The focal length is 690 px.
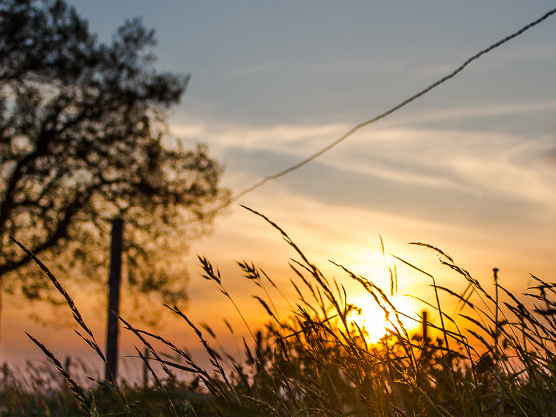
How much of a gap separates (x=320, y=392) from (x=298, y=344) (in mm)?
233

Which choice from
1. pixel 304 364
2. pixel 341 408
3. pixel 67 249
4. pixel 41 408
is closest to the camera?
pixel 341 408

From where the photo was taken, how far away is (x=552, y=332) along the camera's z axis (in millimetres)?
1923

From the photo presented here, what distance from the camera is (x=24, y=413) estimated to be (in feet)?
17.4

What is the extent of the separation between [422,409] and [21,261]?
20.1 metres

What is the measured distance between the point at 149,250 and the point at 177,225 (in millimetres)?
1177

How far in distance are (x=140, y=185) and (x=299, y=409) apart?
794 inches

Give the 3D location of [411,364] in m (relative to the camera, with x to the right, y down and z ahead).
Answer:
(0.38, 0.45, 1.95)

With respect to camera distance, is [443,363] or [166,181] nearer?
[443,363]

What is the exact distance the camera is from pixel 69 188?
69.3ft

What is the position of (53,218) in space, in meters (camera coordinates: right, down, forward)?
(-6.84, 0.32, 21.06)

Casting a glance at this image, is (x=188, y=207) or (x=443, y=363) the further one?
(x=188, y=207)

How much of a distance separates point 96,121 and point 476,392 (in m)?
20.9

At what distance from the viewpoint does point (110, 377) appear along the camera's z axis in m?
1.54

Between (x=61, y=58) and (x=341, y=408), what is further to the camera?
(x=61, y=58)

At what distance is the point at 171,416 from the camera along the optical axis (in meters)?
2.40

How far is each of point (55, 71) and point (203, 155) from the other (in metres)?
5.14

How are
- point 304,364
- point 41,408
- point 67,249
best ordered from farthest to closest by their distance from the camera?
point 67,249 → point 41,408 → point 304,364

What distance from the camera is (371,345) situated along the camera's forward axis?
2.20 meters

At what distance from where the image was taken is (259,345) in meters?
2.58

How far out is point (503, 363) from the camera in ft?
6.66

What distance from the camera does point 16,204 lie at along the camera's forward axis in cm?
2081

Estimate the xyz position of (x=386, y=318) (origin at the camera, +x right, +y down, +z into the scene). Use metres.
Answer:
(0.32, 0.33, 2.02)
